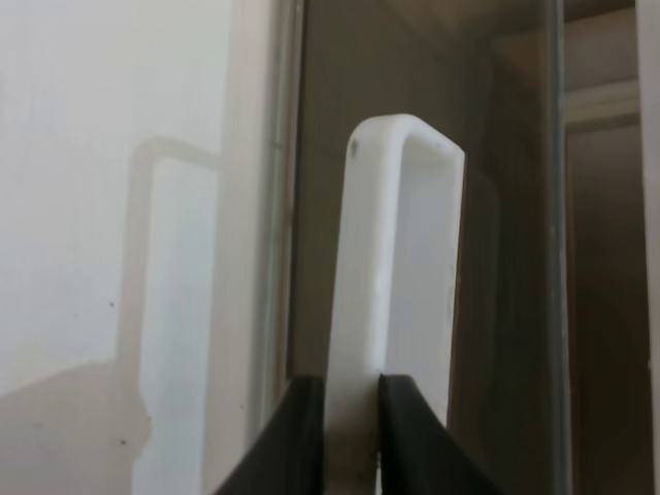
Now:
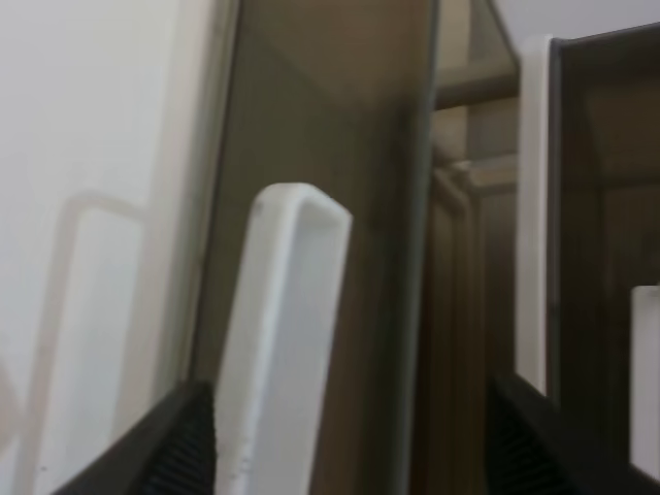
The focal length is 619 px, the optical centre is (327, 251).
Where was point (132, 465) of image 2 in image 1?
on the gripper
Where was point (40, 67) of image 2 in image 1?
out of view
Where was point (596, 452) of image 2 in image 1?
on the gripper
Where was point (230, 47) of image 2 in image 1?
out of view
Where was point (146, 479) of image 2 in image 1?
on the gripper
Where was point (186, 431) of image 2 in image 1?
on the gripper
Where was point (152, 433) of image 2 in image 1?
on the gripper
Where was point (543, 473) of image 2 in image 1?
on the gripper
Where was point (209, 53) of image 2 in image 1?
out of view
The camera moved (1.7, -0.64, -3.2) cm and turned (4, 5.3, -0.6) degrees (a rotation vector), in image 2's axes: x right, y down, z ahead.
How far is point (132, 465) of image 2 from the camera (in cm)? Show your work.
Same point in image 1: it moves with the camera, so can't triangulate
Estimated depth ≈ 8.7 cm
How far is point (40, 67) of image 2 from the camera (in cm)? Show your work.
Same point in image 1: out of view, so can't triangulate
Estimated depth ≈ 17.6 cm
